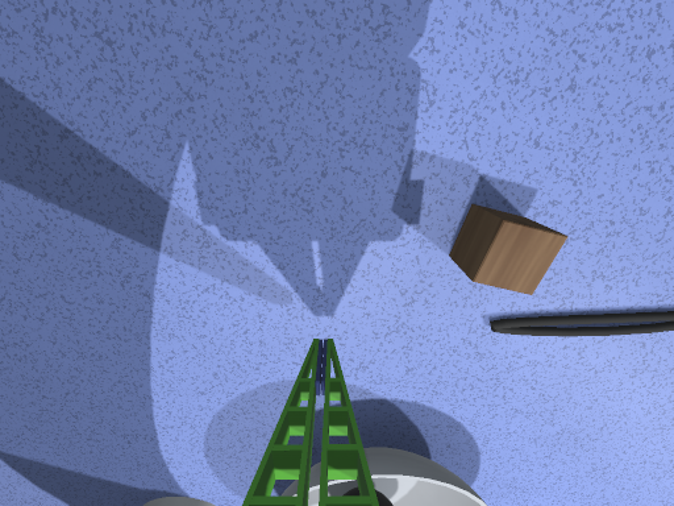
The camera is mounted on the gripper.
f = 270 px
the cube at pixel (504, 249) camera depth: 11.5 centimeters
farther from viewpoint pixel (29, 210) vs pixel (548, 430): pixel (548, 430)
pixel (29, 210)–the cube at pixel (504, 249) distance: 22.7 centimeters
